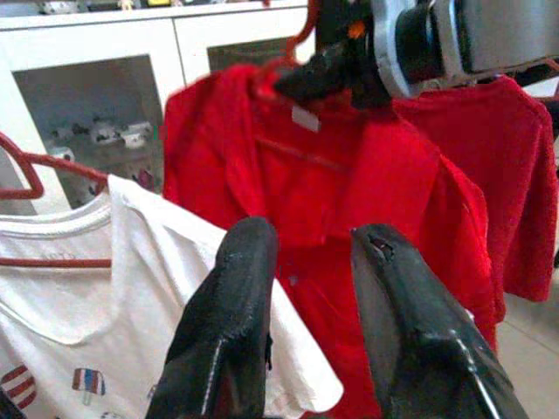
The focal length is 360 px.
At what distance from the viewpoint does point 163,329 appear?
0.292 m

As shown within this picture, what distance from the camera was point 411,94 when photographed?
23.8 centimetres

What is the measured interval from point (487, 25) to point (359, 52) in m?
0.073

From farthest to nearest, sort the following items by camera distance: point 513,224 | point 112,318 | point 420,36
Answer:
point 513,224 > point 112,318 > point 420,36

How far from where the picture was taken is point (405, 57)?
0.718ft

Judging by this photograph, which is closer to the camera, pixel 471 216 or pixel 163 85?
pixel 471 216

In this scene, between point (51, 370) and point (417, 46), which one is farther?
point (51, 370)

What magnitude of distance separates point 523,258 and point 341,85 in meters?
0.375

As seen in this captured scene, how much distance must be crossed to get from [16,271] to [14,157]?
106mm

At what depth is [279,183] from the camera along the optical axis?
345 millimetres

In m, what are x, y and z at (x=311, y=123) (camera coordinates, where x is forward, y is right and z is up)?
(0.303, 0.025, 0.075)

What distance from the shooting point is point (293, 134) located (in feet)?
1.055

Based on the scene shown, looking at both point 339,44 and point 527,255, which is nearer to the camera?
point 339,44

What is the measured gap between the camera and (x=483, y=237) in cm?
27.1

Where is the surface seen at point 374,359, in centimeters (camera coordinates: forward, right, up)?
(7.7, 2.0, -3.2)

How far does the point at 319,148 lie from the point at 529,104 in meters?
0.255

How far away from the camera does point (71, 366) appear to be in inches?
13.23

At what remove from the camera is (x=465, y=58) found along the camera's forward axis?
0.651 feet

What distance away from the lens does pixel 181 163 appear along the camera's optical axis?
40.3 cm

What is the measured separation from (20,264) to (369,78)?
0.971 feet

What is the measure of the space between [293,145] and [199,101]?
121 mm

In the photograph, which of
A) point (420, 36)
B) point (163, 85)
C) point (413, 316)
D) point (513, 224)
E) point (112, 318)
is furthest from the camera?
point (163, 85)

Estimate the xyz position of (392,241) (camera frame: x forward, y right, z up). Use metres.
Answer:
(0.081, 0.025, -0.007)
